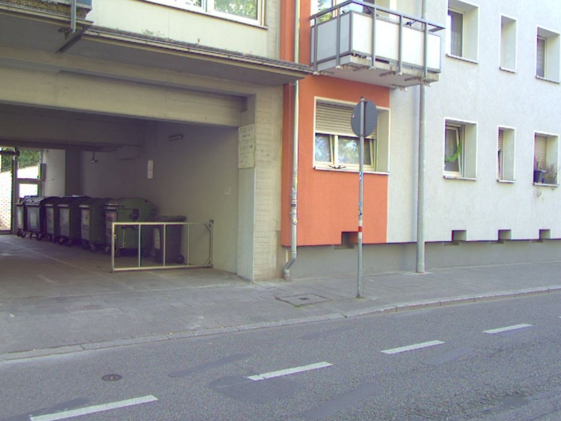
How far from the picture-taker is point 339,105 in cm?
1170

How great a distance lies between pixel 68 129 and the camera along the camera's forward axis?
42.1 feet

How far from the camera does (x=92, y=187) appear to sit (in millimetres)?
17135

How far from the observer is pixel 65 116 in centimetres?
1280

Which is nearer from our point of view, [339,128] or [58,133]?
[339,128]

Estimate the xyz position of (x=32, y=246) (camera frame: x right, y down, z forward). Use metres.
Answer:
(-6.61, 0.94, 13.62)

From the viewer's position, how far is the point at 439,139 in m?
13.3

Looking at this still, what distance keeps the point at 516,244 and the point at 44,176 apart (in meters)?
16.1

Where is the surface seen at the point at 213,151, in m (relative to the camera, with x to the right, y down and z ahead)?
(-1.43, -1.20, 11.38)

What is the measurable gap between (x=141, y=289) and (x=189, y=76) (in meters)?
3.60

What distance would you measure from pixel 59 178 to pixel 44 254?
7.07 m

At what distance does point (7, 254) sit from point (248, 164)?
6128 millimetres

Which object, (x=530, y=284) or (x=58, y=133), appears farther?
(x=58, y=133)

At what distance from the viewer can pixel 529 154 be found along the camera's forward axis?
16.1 meters

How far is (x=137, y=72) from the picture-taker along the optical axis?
8594 mm

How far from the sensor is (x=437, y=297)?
31.4 ft

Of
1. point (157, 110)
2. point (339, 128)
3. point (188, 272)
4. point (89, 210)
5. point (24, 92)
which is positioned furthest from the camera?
point (89, 210)

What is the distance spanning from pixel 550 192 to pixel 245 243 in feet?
33.7

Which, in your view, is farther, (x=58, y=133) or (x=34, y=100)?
(x=58, y=133)

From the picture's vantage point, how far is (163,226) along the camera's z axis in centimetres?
1199

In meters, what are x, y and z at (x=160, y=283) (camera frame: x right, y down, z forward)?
(-2.01, 1.18, 8.90)

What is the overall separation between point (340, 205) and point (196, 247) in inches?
128

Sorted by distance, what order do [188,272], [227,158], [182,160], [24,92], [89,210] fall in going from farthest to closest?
1. [89,210]
2. [182,160]
3. [227,158]
4. [188,272]
5. [24,92]
